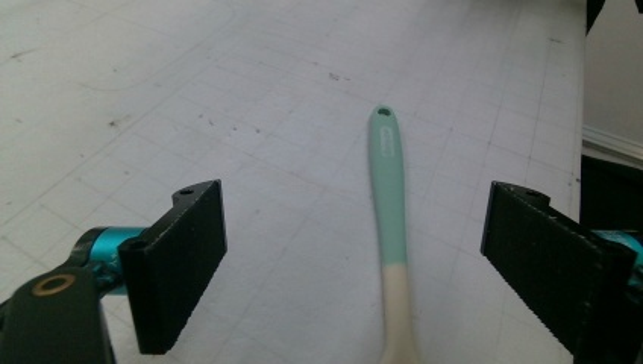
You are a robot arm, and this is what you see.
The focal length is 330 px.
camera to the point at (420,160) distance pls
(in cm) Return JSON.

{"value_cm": 19}

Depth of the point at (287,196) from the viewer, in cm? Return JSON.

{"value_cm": 17}

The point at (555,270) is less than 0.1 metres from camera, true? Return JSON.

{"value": true}

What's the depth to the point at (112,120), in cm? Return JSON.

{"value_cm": 20}

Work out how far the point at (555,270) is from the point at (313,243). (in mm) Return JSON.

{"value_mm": 102}

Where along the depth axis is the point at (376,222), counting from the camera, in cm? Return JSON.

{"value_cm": 16}

